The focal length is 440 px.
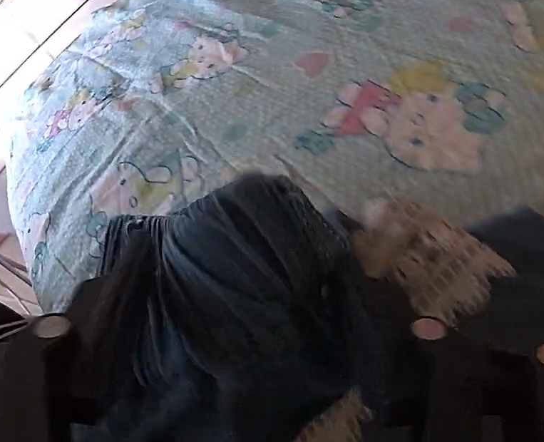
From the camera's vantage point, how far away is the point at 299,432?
170 mm

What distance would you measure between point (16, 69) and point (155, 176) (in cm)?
119.2

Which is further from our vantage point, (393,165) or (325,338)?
(393,165)

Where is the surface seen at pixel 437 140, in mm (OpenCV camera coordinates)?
(98, -44, 242)

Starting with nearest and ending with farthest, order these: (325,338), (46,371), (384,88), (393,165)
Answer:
(46,371)
(325,338)
(393,165)
(384,88)

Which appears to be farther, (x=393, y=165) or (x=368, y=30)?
(x=368, y=30)

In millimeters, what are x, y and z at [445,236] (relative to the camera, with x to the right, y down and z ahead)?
(74, 9, 177)

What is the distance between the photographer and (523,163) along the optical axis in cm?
20.5

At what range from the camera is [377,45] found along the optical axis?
1.000 feet

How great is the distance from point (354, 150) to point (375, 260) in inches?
3.95

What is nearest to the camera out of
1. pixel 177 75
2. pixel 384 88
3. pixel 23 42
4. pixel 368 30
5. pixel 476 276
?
pixel 476 276

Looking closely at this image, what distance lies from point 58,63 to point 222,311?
26.98 inches

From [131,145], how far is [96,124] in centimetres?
10.3

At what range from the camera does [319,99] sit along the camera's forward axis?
310 millimetres

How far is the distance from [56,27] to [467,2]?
1332mm

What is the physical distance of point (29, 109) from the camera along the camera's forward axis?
60.0 centimetres

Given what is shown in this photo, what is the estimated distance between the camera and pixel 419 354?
3.13 inches

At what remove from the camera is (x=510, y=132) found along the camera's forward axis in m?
0.217

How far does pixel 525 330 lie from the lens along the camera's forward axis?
14.8cm

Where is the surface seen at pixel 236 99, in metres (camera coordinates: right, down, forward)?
(-0.030, -0.101, 0.355)

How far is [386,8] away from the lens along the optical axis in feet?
1.045

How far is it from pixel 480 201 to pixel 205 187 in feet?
0.614

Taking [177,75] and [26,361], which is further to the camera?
[177,75]
